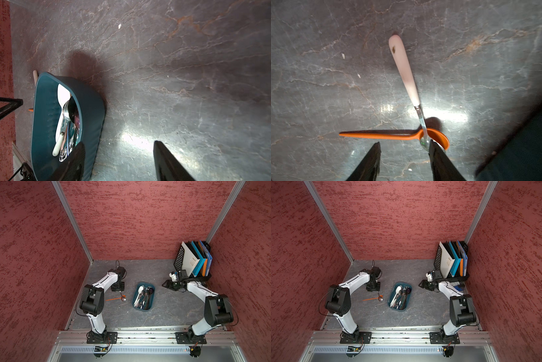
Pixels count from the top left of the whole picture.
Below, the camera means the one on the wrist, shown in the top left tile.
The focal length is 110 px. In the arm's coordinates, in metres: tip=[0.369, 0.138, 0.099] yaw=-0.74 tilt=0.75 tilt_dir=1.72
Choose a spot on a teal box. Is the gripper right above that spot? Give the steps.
Teal box: at (89, 108)
Spot straight below the gripper: (154, 120)
Offset right in the picture ≈ -0.085 m
Offset up in the picture ≈ 0.016 m
Picture right, in the arm's axes = (cos(yaw), sin(yaw)) = (cos(-0.74), sin(-0.74)) = (0.738, -0.674)
Picture up, in the arm's axes = (-sin(yaw), cos(yaw)) = (0.674, 0.738)
Move = offset right · picture right + offset up · picture up = -0.085 · (0.738, -0.674) + 0.016 · (0.674, 0.738) = (-0.052, 0.069) m
New position = tip + move = (0.369, 0.138) + (-0.052, 0.069) = (0.317, 0.207) m
Length of the move = √((-0.052)² + 0.069²) = 0.086 m
Lined up (within 0.02 m)? 0.086 ≥ 0.02, so no
